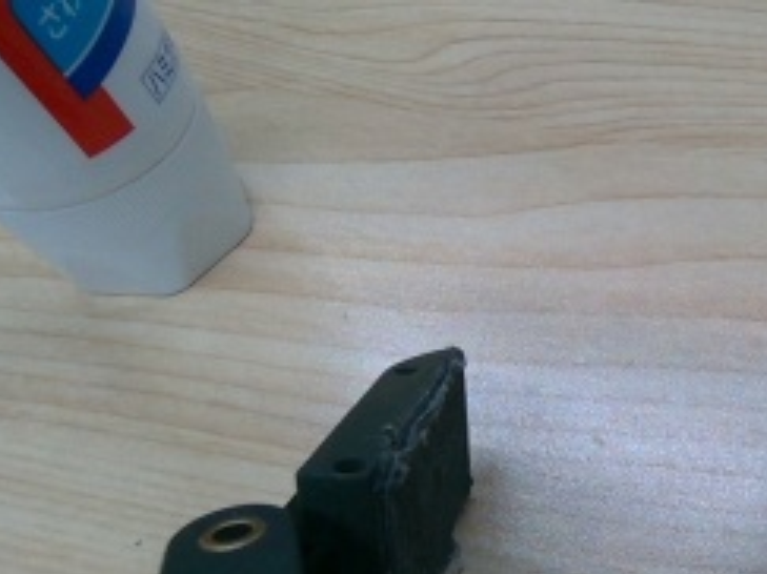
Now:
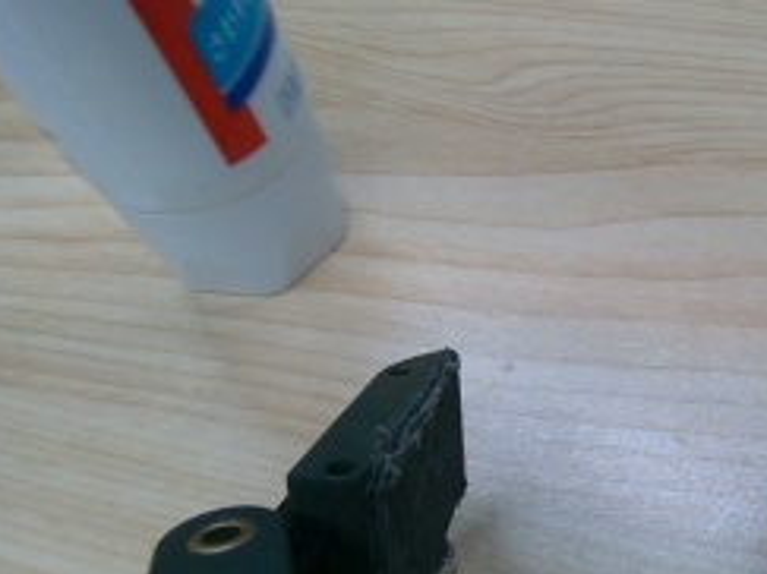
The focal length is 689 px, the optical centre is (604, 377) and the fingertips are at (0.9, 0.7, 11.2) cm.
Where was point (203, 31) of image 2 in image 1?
[32, 5]
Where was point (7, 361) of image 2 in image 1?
out of view
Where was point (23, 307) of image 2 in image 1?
out of view
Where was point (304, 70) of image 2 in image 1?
[217, 52]
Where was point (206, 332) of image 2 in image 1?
[97, 337]
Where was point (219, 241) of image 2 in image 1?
[96, 239]
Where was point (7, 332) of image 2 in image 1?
out of view
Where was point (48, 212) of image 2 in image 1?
out of view
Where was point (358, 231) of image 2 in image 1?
[264, 224]
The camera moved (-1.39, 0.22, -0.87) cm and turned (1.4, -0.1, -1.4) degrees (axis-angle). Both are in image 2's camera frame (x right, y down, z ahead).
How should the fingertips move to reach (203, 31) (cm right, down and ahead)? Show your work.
In image 1: (32, 5)
Lens distortion: small
Without the rotation = (32, 5) rotated by (-1.4, 0.1, 1.4) degrees = (50, 13)
Disparity in x = 50 - 203 = -153 px
Pixels from centre = 50 - 604 = -554 px
Depth = (focal length × move right - pixels from centre × move ahead) / disparity = (689 × (-1.39) - (-554) × (-0.87)) / (-153) = (-957.71 - 481.98) / (-153) = -1439.69 / (-153) = 9.4 cm
Right of the camera = (x - centre x) × depth / focal length = (203 - 604) × 9.4 / 689 = -5.5 cm
Down from the camera = (y - centre y) × depth / focal length = (31 - 377) × 9.4 / 689 = -4.7 cm
Offset = (right, down, depth) - fingertips = (-5.5, -4.7, 9.4) - (0.9, 0.7, 11.2) = (-6.4, -5.4, -1.8) cm
If I closed now, would that point be between the fingertips? no
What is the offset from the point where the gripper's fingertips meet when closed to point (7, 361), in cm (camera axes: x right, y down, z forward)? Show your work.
In image 1: out of view, so can't triangulate
Estimated depth ≈ 12.6 cm
Right of the camera = (x - centre x) × depth / focal length = (7 - 604) × 12.6 / 689 = -10.9 cm
Down from the camera = (y - centre y) × depth / focal length = (361 - 377) × 12.6 / 689 = -0.3 cm
Offset = (right, down, depth) - fingertips = (-10.9, -0.3, 12.6) - (0.9, 0.7, 11.2) = (-11.8, -1.0, 1.4) cm
If I closed now, would that point be between the fingertips? no
